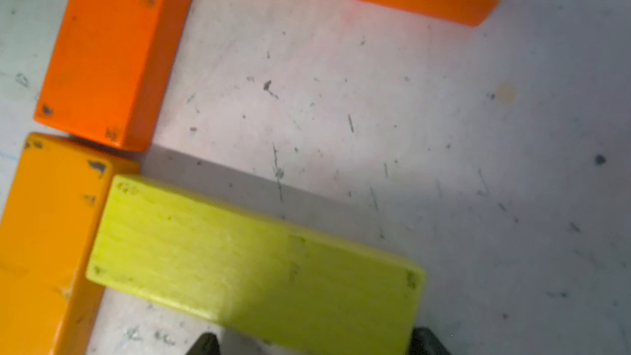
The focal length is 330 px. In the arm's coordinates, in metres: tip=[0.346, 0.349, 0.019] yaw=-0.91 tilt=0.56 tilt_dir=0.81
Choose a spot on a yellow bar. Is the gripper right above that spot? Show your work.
Yellow bar: at (255, 274)
Where the gripper would land: (308, 344)
Error right in the image ≈ -0.014 m
Error up in the image ≈ 0.021 m
Image right, in the arm's axes = (cos(yaw), sin(yaw)) = (cos(-0.91), sin(-0.91)) = (0.614, -0.790)
Image up, in the arm's axes = (-sin(yaw), cos(yaw)) = (0.790, 0.614)
Move = error right × image right + error up × image up = -0.014 × (0.614, -0.790) + 0.021 × (0.790, 0.614) = (0.008, 0.024) m
New position = tip + move = (0.346, 0.349) + (0.008, 0.024) = (0.354, 0.373) m
Distance to move = √(0.008² + 0.024²) = 0.025 m
Lined up (within 0.02 m)? 0.025 ≥ 0.02, so no
